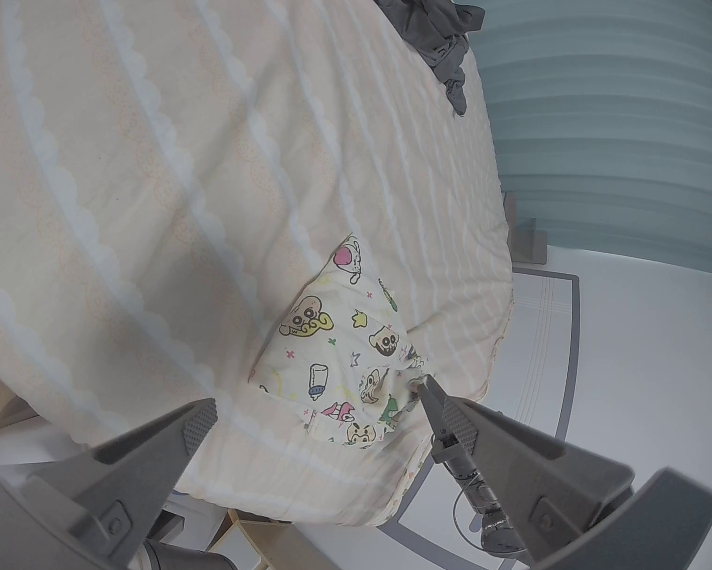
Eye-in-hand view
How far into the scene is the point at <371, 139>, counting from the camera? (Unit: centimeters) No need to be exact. 28 cm
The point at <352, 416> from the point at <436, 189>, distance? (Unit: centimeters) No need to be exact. 42 cm
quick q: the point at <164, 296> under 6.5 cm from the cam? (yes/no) No
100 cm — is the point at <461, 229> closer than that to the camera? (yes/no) Yes
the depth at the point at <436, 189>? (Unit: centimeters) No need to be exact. 45 cm
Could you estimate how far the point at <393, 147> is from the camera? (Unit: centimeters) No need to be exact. 32 cm
